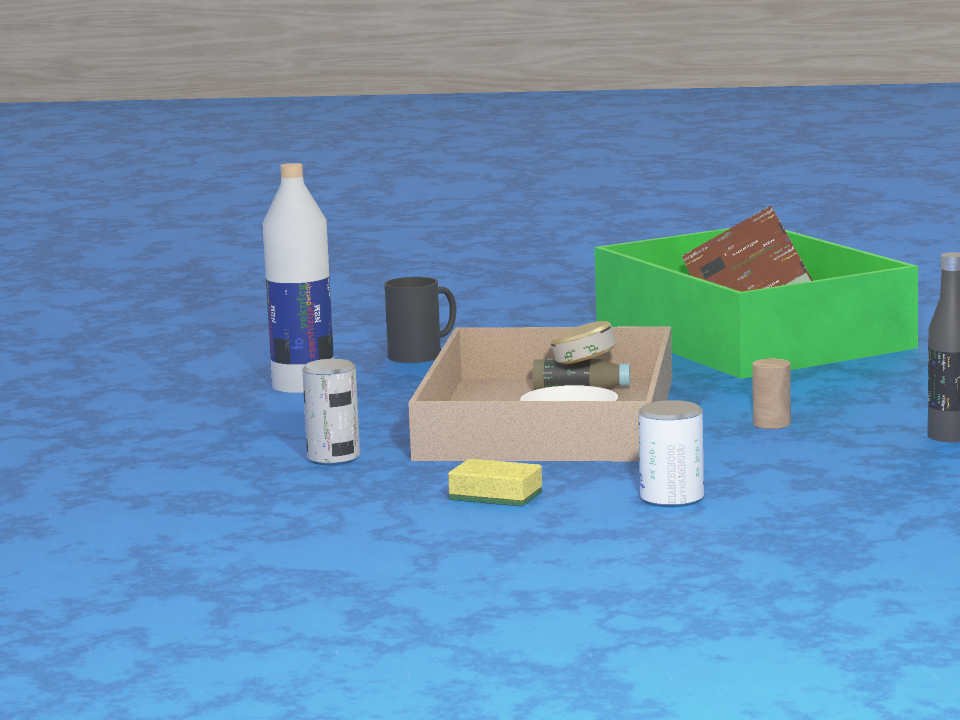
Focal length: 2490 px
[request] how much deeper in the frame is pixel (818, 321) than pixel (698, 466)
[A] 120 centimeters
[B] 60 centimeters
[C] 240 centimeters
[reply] B
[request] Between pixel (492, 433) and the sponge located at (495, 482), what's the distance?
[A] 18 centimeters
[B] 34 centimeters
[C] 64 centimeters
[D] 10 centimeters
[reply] A
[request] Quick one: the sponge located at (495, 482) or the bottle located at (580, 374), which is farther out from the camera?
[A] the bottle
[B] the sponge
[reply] A
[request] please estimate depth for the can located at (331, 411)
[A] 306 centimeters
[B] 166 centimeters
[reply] A
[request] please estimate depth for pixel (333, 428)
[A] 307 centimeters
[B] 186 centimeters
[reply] A
